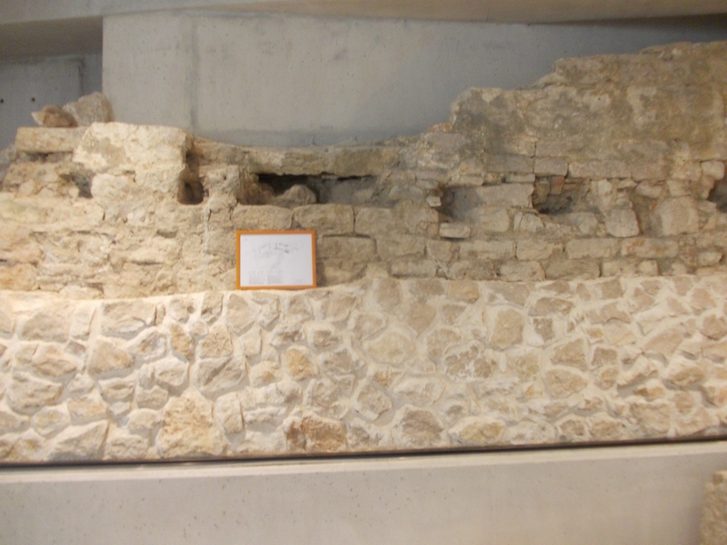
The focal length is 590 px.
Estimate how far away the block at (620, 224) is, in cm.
354.1
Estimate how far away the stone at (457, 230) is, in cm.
345.2
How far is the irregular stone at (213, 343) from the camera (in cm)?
341.9
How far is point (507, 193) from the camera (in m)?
3.659
